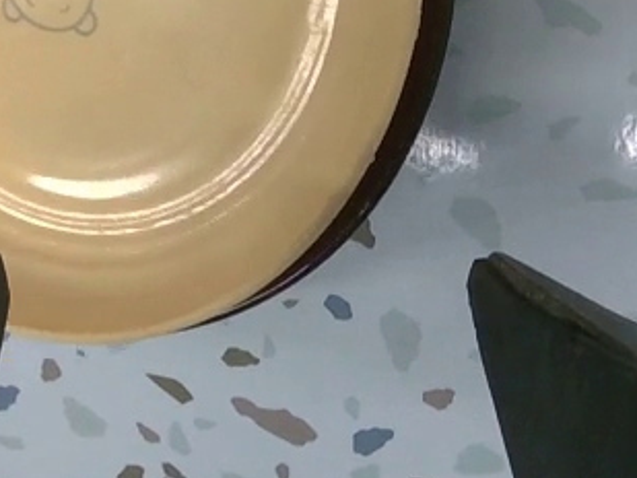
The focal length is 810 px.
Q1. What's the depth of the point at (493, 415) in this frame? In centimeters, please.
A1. 26.4 cm

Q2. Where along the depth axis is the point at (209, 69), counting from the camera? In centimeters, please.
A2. 19.0 cm

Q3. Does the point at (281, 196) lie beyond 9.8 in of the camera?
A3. No

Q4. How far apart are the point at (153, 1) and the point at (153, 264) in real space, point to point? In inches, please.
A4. 2.6 in

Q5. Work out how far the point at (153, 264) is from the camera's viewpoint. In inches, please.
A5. 8.2 in

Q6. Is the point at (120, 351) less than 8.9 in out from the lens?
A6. No

